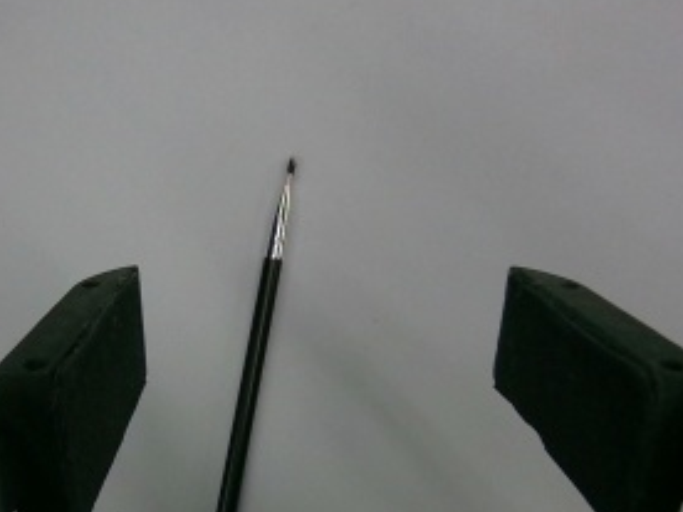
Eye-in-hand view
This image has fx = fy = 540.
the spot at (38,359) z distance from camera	6.4 cm
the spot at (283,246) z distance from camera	17.5 cm
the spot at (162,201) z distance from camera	17.2 cm
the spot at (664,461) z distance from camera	7.3 cm
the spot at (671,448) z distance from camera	7.3 cm
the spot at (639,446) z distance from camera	7.3 cm
